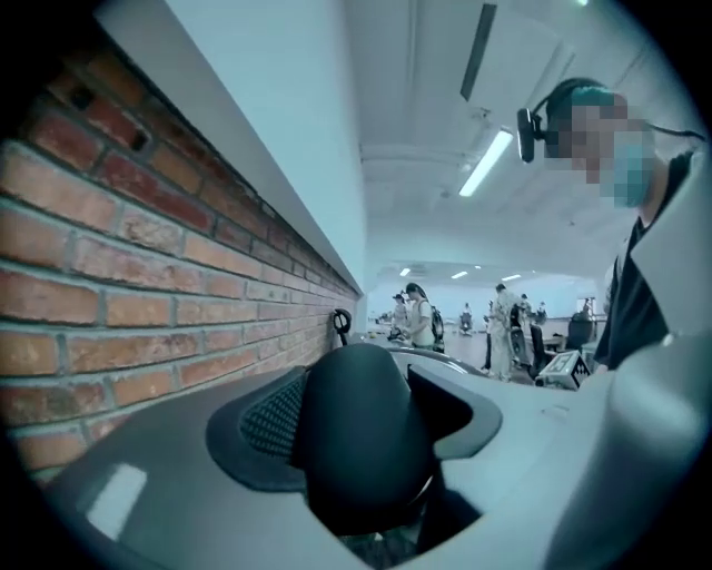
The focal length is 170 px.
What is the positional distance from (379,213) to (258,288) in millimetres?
3281

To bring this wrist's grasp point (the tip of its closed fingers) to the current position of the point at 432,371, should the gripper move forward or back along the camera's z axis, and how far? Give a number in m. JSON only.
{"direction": "back", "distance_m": 0.018}

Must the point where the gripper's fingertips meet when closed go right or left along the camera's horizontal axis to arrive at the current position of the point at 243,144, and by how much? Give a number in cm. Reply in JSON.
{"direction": "left", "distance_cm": 19.4}

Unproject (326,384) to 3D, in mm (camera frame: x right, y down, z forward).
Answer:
(-17, 60, 92)

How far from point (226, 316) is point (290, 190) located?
319mm

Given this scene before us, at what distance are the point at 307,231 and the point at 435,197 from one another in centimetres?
288.8

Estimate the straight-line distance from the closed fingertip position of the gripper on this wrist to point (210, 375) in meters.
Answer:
0.364

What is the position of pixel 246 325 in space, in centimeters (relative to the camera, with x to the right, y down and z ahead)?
(-27.9, 10.5, 38.4)

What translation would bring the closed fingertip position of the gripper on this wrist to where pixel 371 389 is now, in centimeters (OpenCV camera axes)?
(0.1, 0.6, -2.4)

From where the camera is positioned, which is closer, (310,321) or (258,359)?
(258,359)

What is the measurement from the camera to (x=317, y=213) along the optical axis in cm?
49.0

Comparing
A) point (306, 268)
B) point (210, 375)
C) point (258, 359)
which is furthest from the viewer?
point (306, 268)

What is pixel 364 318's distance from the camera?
2.969m

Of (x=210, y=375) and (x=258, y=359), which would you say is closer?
(x=210, y=375)

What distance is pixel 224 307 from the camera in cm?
31.3

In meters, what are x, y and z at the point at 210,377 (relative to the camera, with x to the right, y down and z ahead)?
(-0.297, 0.192, 0.257)

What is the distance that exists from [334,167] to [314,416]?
808 millimetres

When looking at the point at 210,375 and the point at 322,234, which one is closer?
the point at 210,375

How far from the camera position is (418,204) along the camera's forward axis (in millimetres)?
2848

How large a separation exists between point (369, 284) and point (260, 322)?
8.582 ft

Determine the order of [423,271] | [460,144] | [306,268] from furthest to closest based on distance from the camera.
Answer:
[423,271] > [460,144] > [306,268]

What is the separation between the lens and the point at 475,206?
2630 mm

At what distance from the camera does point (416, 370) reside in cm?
9.6

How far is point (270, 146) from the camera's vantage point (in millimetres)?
227

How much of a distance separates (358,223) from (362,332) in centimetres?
195.0

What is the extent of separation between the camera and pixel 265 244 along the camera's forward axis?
0.453 m

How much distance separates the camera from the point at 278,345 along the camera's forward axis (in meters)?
0.535
